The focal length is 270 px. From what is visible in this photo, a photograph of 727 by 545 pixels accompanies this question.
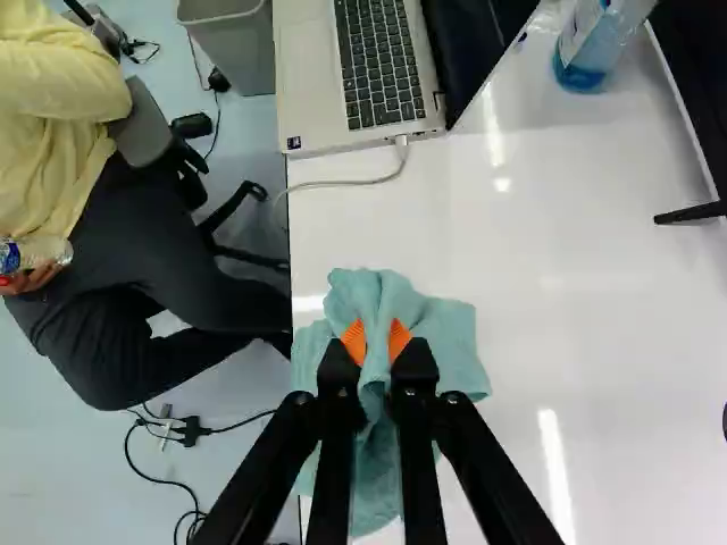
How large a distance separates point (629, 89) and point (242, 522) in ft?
1.905

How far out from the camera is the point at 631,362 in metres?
0.290

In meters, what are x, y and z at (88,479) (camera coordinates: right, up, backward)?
(-1.190, -0.820, -1.075)

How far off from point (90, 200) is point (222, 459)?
3.244 ft

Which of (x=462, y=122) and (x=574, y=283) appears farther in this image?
(x=462, y=122)

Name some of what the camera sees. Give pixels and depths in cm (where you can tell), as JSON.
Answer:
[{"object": "bottle", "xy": [585, 56], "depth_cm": 31.8}, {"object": "laptop", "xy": [381, 67], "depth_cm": 37.3}, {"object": "towel", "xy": [442, 341]}]

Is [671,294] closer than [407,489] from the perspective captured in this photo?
No

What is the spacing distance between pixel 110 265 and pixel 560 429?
31.15 inches

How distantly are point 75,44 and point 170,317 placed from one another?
40.00 inches

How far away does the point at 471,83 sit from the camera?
1.005 ft

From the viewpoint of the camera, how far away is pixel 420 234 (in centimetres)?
33.6

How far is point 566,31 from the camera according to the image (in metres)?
0.331

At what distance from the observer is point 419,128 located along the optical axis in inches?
13.82

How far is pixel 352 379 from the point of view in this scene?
12.5 cm

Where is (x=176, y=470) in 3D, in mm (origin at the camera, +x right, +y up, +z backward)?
(-776, -740, -1050)

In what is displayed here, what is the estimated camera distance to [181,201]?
63.0 cm

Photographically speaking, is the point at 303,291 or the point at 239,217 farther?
the point at 239,217

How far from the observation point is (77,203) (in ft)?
1.758
